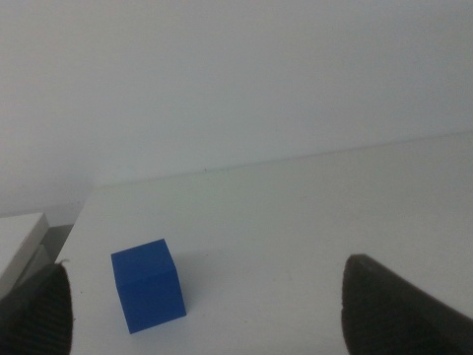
Suppose a robot drags the blue cube at x=148, y=284 a little to the left. Relative to the image, is that away from the centre or toward the centre? away from the centre
To slide the blue cube at x=148, y=284 to the horizontal centre of the photo, which way should it move, left or right? right
